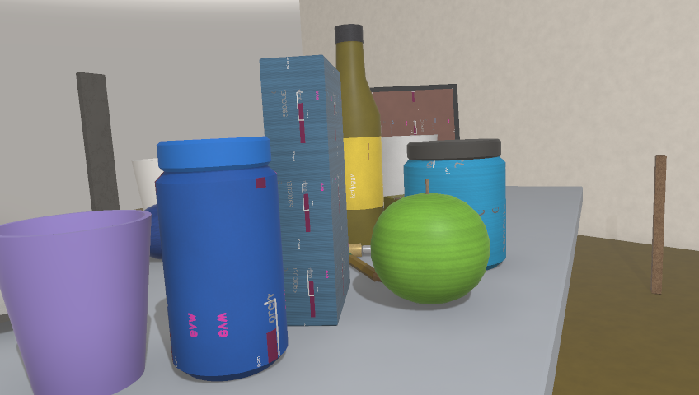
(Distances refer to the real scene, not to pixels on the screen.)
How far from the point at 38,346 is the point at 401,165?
42.2cm

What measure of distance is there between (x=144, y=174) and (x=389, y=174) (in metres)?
0.278

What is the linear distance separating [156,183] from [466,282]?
0.195 meters

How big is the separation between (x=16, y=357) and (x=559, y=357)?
66.34 inches

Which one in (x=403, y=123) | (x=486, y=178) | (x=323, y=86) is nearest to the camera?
(x=323, y=86)

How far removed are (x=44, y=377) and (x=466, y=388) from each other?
0.643 feet

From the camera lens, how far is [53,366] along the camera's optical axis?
0.226 meters

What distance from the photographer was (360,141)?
50.8cm

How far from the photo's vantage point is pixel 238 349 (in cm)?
24.1

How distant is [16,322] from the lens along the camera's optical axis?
22.5cm

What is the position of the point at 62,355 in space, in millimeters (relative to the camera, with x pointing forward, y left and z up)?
(225, 131, -72)

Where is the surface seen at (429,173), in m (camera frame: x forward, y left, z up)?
(0.403, -0.066, 0.020)

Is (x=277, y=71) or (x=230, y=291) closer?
(x=230, y=291)

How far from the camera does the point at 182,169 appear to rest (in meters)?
0.232

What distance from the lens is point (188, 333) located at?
24.1 centimetres

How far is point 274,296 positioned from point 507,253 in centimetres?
28.6

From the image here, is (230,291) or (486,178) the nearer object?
(230,291)

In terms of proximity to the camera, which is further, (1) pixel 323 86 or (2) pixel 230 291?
(1) pixel 323 86

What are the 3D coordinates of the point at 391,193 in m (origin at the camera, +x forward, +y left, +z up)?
(0.592, -0.050, 0.004)

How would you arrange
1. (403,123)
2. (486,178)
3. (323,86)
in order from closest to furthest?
(323,86)
(486,178)
(403,123)

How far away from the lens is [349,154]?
0.509m

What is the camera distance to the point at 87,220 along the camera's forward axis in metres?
0.277

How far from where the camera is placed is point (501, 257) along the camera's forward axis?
41.8 centimetres
